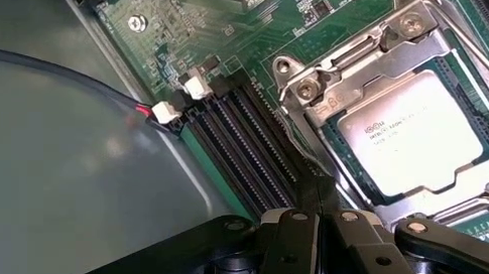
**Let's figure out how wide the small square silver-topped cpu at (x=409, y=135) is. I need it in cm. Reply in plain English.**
Width-wise, the small square silver-topped cpu at (x=409, y=135) comes in at 4.2 centimeters.

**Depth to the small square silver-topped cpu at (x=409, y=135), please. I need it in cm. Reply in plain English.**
The range from the camera to the small square silver-topped cpu at (x=409, y=135) is 14.9 centimeters.

